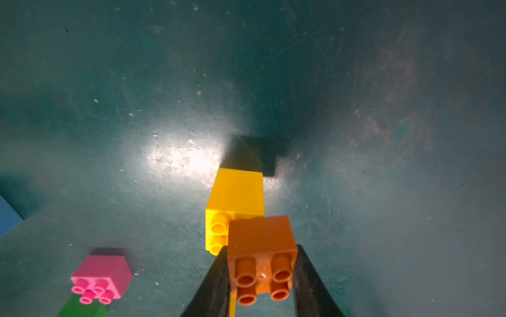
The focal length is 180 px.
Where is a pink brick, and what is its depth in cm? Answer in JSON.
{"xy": [101, 279], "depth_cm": 15.0}
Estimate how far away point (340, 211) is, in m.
0.147
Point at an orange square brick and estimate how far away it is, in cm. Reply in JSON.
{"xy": [262, 251], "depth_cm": 7.1}
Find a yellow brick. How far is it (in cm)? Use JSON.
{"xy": [236, 199], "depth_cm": 10.1}
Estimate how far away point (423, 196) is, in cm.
14.1
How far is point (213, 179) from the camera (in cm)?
13.1
